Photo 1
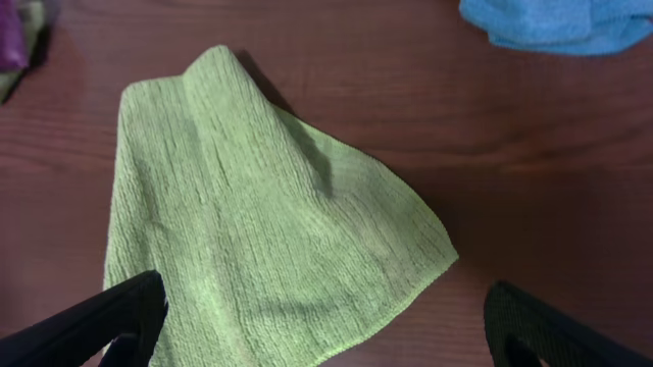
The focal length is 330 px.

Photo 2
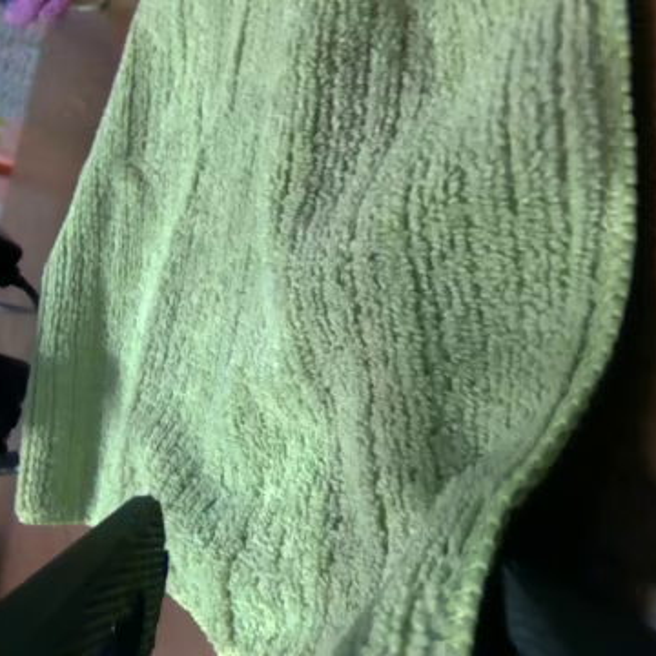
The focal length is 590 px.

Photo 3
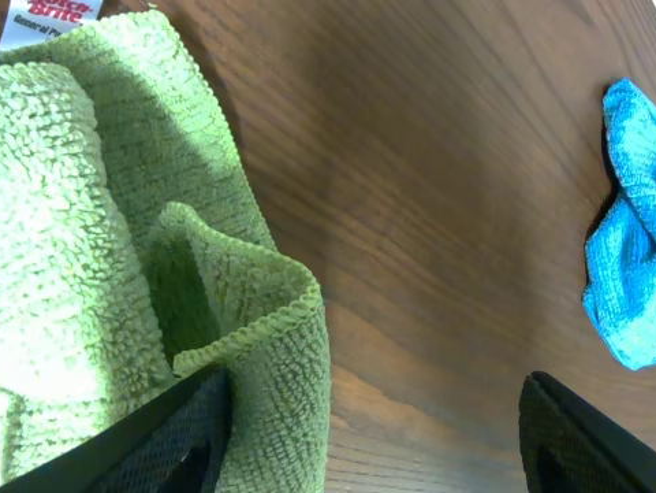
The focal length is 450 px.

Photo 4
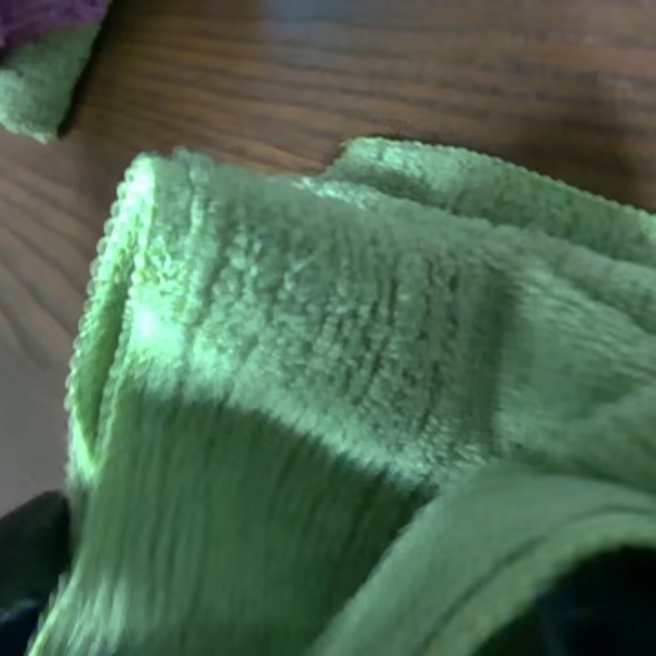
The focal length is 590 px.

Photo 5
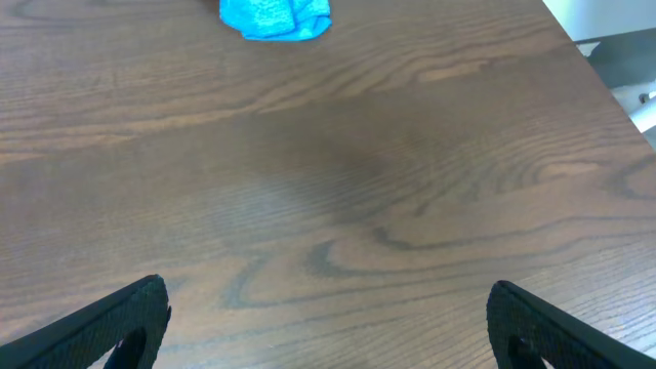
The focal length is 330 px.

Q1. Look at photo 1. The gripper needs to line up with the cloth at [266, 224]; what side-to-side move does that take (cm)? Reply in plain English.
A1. My estimate is 4.8 cm left.

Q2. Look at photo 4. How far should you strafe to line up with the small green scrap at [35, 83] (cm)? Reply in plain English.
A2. About 10.5 cm left, I think.

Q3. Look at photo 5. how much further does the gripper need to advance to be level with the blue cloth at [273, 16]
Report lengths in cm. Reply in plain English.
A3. I'd say 42.4 cm.

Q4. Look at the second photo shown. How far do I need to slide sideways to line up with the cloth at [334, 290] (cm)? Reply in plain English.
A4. It's 0.5 cm right.

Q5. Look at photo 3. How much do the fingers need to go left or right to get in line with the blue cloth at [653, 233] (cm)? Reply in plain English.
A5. Probably 17.8 cm right.

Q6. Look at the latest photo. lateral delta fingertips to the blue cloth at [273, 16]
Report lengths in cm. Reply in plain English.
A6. Looks like 7.2 cm left.

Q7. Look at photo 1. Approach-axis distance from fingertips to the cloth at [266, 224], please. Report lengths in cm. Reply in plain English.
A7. 16.2 cm or so.

